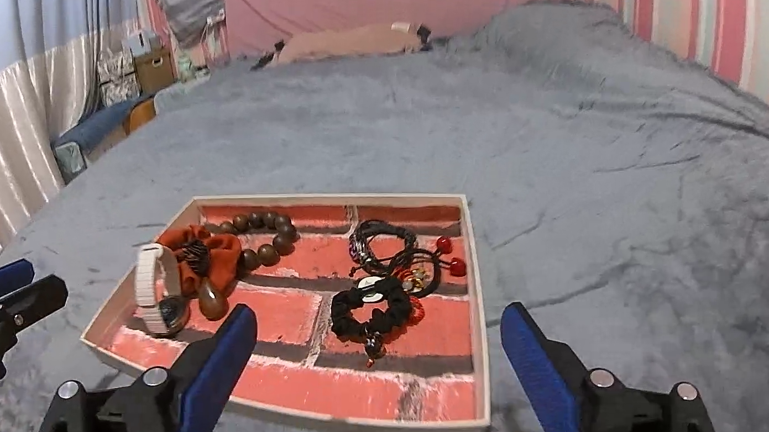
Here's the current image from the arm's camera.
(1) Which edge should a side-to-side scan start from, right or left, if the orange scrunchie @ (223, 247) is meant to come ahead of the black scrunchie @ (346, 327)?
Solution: left
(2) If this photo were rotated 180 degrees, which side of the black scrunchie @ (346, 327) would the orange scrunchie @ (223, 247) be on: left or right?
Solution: right
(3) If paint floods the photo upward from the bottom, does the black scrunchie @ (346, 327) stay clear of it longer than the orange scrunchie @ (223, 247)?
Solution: no
